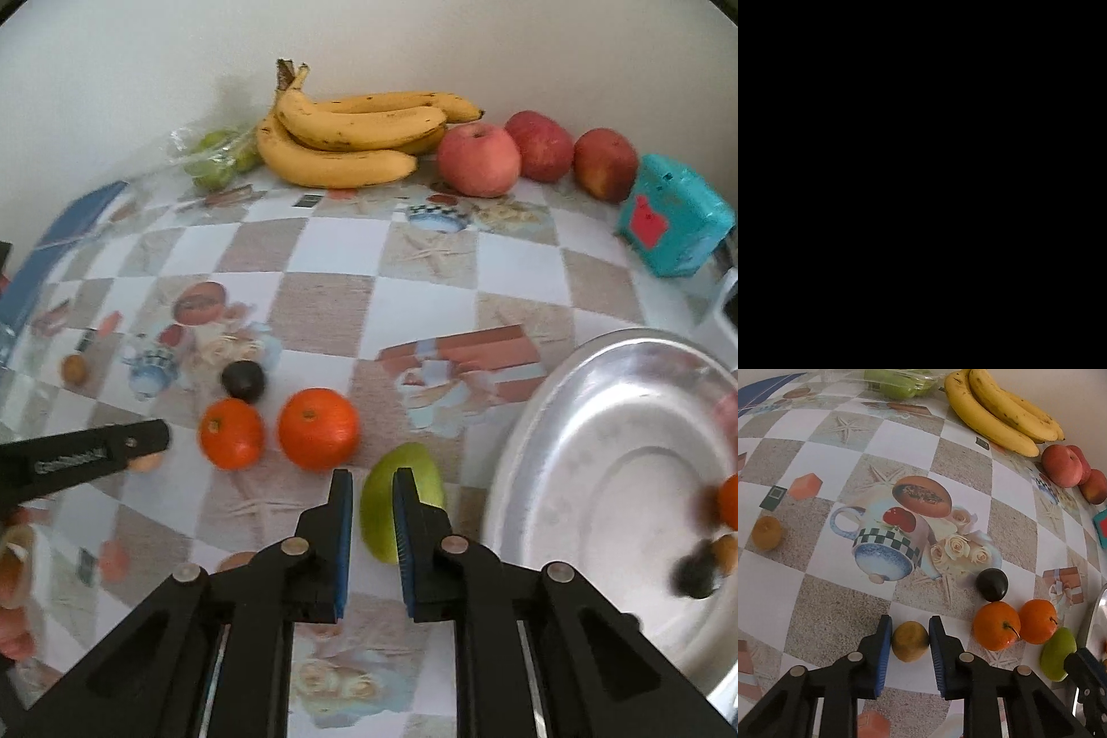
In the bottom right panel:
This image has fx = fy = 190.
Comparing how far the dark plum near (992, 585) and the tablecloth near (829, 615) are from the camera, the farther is the dark plum.
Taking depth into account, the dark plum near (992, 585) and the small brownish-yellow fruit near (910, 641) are 7.3 centimetres apart.
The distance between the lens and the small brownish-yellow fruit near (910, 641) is 10.7 centimetres.
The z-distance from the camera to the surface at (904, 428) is 18.5 centimetres.
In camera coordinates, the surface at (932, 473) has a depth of 17.3 centimetres.
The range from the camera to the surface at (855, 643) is 11.5 centimetres.
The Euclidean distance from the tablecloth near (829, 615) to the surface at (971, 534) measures 13.1 centimetres.
